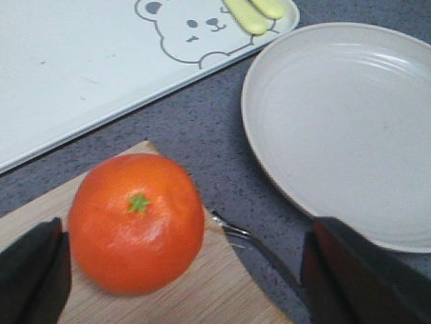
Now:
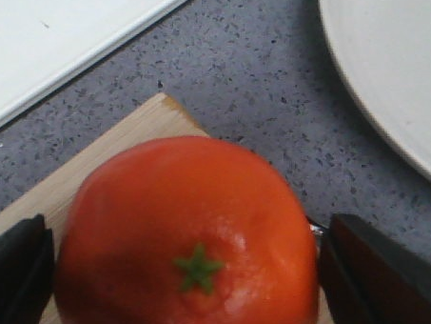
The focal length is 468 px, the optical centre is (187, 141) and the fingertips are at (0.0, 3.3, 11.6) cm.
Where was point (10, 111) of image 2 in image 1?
[57, 141]
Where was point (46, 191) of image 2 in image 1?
[67, 188]
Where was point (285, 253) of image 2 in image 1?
[182, 203]
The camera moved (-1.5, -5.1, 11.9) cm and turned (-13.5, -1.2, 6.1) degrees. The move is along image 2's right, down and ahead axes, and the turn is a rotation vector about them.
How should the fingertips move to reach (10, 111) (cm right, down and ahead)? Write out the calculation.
Match in image 1: (57, 141)
Lens distortion: small
With the camera's turn undone = (57, 141) rotated by (13.5, 1.2, -6.1) degrees = (59, 43)
Parallax in y = 43 - 111 = -68 px
Pixels from centre = 43 - 141 = -98 px
Depth = (focal length · move down - pixels from centre · move ahead) / parallax = (468 · (-5.1) - (-98) · 11.9) / (-68) = (-2386.8 - (-1166.2)) / (-68) = -1220.6 / (-68) = 17.9 cm
Right of the camera = (x - centre x) · depth / focal length = (10 - 187) · 17.9 / 468 = -6.8 cm
Down from the camera = (y - centre y) · depth / focal length = (111 - 141) · 17.9 / 468 = -1.1 cm
Offset = (right, down, depth) - fingertips = (-6.8, -1.1, 17.9) - (0.0, 3.3, 11.6) = (-6.8, -4.4, 6.3) cm
Between the fingers? no
